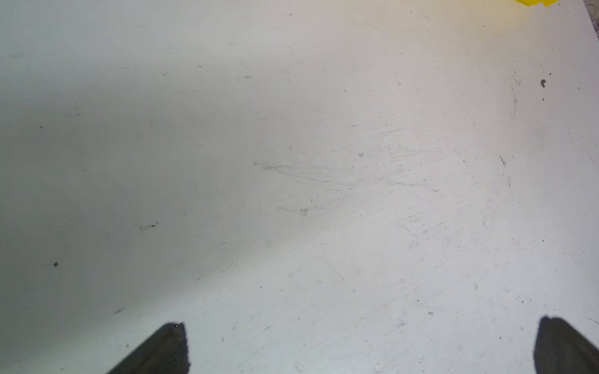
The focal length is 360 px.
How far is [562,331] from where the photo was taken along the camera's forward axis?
8.0cm

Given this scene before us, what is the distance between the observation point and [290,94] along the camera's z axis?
0.707 ft

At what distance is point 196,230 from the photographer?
18.6 centimetres

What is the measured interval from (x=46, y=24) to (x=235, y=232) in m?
0.120

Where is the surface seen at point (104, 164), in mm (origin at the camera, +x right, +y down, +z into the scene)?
(-82, -11, 175)

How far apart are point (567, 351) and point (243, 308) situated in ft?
0.466

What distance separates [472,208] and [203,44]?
8.58 inches

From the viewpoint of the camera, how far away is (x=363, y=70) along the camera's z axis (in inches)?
9.56

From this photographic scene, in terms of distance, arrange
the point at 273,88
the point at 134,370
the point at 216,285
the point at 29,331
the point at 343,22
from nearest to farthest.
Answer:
the point at 134,370 → the point at 29,331 → the point at 216,285 → the point at 273,88 → the point at 343,22

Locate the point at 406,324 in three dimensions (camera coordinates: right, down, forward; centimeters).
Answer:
(6.8, 7.8, 22.6)

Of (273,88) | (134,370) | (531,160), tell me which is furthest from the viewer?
(531,160)

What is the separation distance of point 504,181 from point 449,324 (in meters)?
0.129

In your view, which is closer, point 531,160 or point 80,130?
point 80,130

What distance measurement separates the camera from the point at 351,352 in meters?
0.209

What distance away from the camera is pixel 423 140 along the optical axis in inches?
10.10

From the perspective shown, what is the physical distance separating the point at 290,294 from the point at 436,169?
13.7cm

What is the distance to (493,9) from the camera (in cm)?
33.4

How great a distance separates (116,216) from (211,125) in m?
0.056

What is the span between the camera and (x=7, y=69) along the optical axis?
0.546 ft

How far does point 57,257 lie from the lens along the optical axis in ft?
0.542

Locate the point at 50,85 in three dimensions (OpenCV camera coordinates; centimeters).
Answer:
(-10.3, -4.2, 17.1)

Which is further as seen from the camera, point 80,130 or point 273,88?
point 273,88

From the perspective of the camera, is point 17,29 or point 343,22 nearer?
point 17,29
